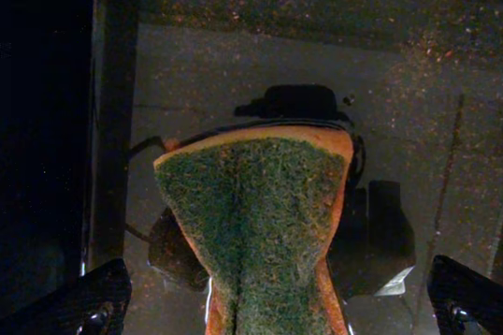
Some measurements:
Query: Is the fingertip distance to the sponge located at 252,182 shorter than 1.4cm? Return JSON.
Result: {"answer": false}
